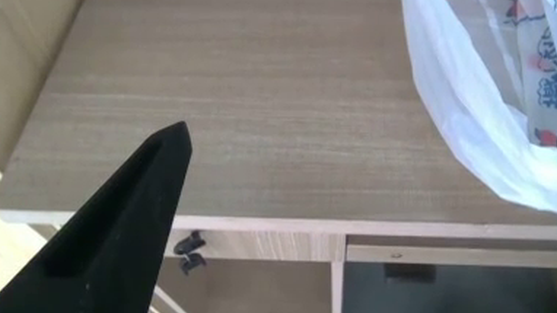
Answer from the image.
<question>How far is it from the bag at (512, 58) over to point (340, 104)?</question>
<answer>19.3 cm</answer>
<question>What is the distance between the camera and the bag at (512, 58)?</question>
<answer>48.8 cm</answer>
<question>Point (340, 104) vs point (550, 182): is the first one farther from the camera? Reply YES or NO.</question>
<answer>YES</answer>
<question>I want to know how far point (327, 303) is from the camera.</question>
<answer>95.0 cm</answer>
